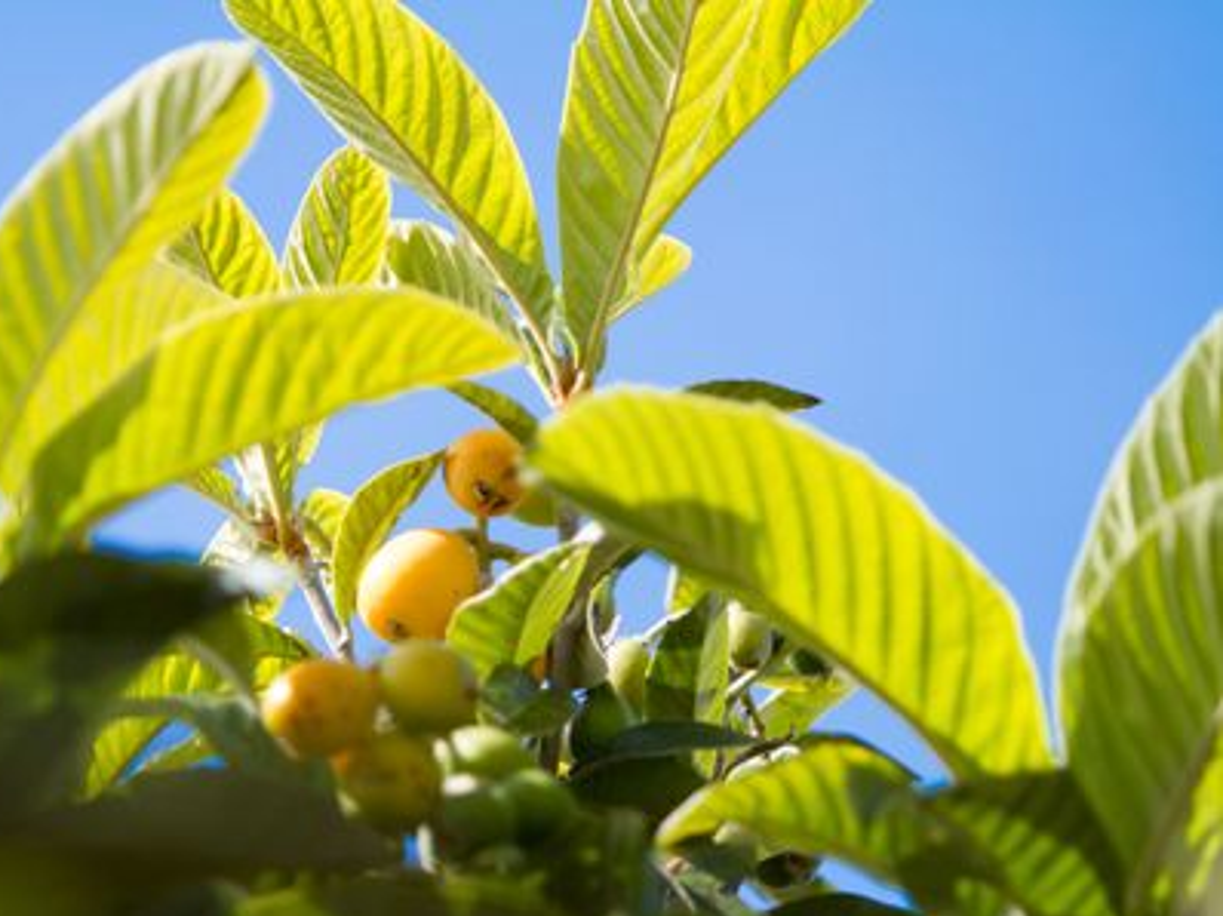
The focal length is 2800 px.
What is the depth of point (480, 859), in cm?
75.2
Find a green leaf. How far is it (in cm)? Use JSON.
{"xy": [78, 262], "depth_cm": 72.6}
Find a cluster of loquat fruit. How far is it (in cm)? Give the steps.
Pixel: (425, 687)
Endpoints: (416, 828), (459, 438)
Apparent size = √((459 - 416)² + (828 - 438)²) = 392 px
Physical size ≈ 11.0 cm
Distance = focal length · physical size / apparent size = 2800 · 11.0 / 392 = 78.6 cm
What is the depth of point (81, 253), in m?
0.726
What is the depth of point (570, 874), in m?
0.750
